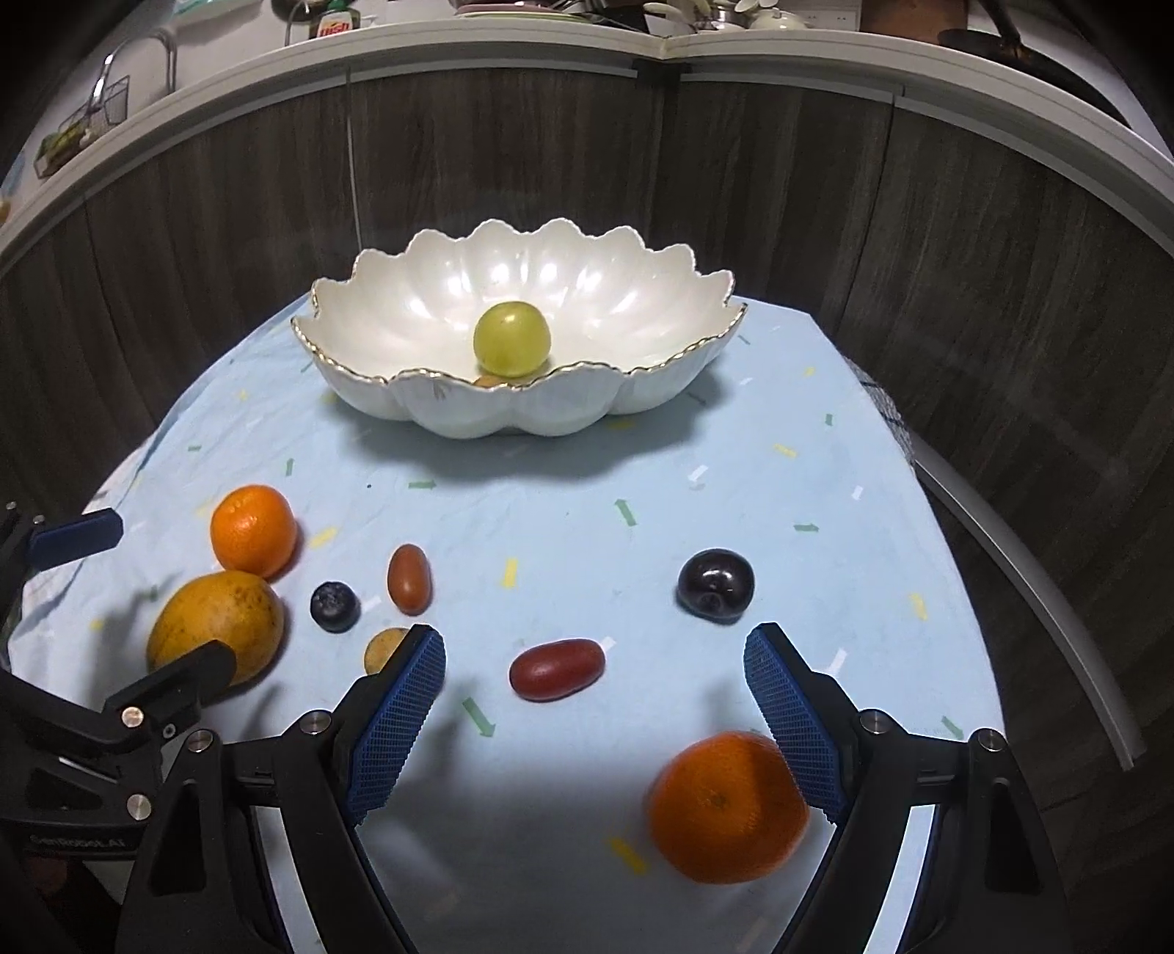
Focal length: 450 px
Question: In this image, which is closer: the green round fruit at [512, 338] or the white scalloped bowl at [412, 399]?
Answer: the white scalloped bowl

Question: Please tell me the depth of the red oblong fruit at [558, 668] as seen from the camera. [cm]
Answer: approx. 14.1 cm

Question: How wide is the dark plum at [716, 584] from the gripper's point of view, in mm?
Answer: approx. 29 mm

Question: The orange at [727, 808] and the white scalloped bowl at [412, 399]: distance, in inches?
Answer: approx. 7.2 in

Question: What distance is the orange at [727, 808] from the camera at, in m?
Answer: approx. 0.092 m

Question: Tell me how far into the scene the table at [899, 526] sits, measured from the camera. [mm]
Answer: approx. 204 mm

